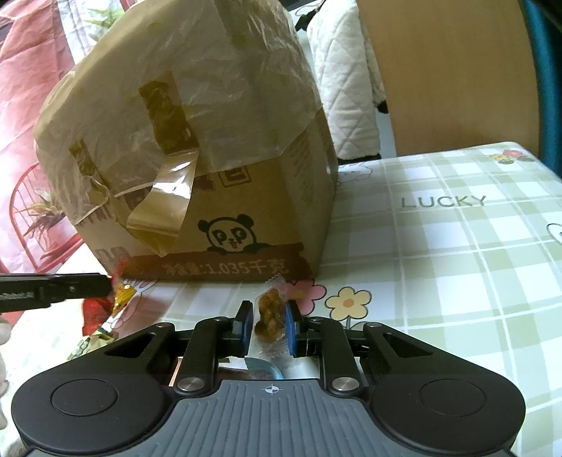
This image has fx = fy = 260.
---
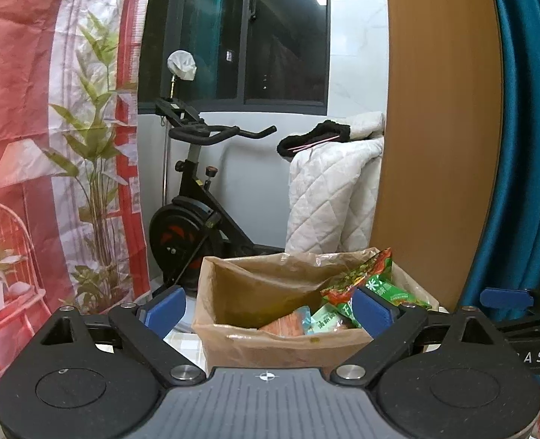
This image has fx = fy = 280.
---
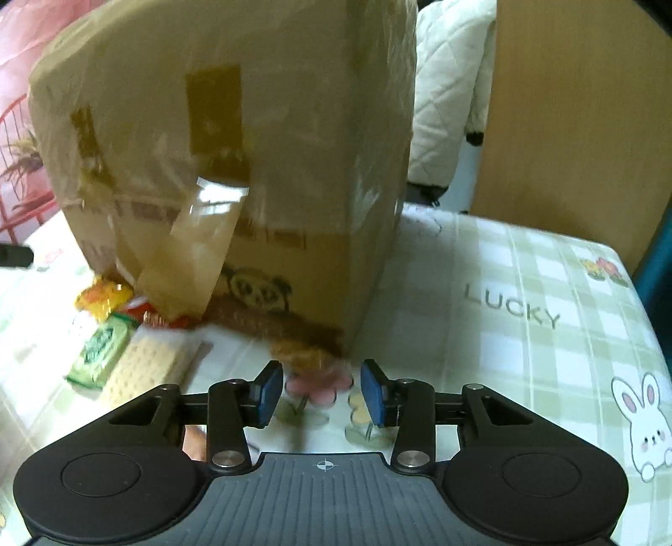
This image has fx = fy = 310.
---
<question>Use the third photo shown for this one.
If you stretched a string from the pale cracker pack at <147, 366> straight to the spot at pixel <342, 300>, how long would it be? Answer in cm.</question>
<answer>13.8</answer>
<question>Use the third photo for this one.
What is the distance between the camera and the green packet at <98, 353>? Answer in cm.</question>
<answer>19.2</answer>
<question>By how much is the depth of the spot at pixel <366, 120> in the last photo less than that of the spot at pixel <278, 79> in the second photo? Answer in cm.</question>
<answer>131.8</answer>
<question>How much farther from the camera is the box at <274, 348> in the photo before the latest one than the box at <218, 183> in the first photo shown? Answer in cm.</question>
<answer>9.2</answer>
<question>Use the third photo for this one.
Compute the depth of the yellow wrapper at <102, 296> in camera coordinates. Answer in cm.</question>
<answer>24.7</answer>
